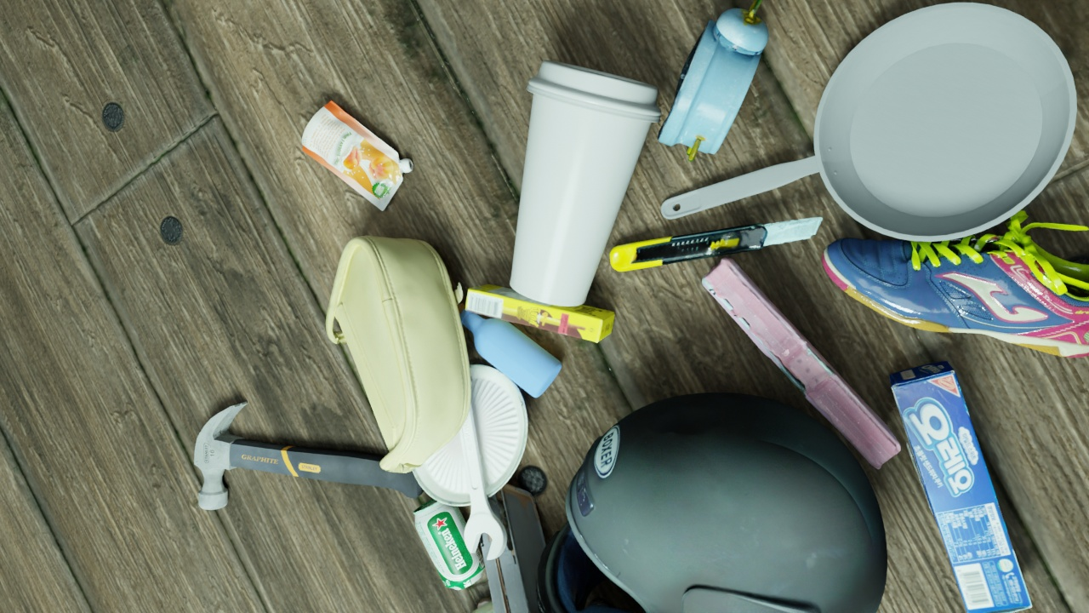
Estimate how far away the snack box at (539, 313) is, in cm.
82.5
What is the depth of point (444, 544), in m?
0.871
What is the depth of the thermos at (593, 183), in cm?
77.2
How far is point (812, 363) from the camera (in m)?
0.719
